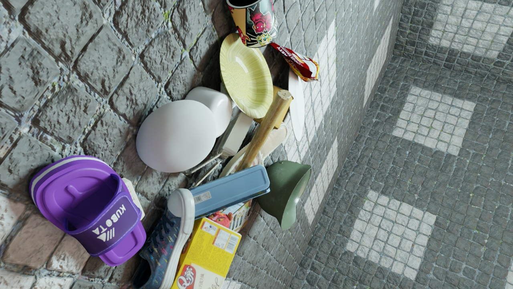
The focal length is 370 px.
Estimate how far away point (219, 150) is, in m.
0.779
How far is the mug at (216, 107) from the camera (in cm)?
72.9
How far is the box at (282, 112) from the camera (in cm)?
108.9
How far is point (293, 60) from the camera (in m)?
0.987
